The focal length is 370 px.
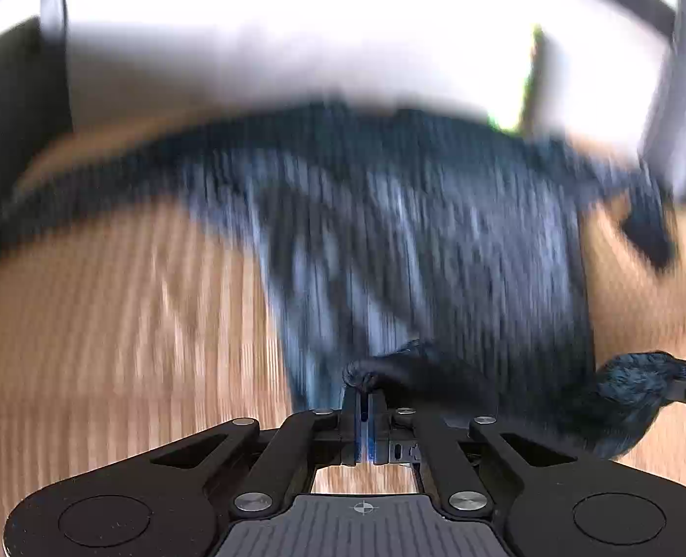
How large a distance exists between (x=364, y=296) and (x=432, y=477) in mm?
221

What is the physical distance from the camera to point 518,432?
0.079 metres

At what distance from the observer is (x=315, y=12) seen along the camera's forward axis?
0.410 metres

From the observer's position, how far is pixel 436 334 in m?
0.267

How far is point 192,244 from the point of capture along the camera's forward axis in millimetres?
305

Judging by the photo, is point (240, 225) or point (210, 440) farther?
point (240, 225)

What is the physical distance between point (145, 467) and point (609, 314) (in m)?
0.377

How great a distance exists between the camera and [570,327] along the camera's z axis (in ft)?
0.920

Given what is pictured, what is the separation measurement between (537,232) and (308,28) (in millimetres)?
403

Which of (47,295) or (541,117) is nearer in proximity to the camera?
(47,295)

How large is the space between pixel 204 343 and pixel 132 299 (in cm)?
7.9

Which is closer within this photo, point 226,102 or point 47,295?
point 47,295

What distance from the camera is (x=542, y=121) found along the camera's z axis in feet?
1.824

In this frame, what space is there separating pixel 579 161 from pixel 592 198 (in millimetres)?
106

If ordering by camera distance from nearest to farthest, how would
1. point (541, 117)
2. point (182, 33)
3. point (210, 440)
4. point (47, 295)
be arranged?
1. point (210, 440)
2. point (47, 295)
3. point (182, 33)
4. point (541, 117)

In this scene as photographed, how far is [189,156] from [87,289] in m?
0.191

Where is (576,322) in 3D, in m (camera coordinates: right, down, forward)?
(0.214, 0.036, 0.284)

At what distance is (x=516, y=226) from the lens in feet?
1.117

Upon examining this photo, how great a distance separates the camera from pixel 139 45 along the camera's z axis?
381mm

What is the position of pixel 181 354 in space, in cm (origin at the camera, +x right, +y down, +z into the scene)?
(-12.2, 5.5, 25.2)

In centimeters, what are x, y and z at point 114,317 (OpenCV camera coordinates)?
(-18.9, 2.8, 25.7)

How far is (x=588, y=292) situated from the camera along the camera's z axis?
303mm

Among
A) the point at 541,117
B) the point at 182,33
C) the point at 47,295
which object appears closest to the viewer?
the point at 47,295
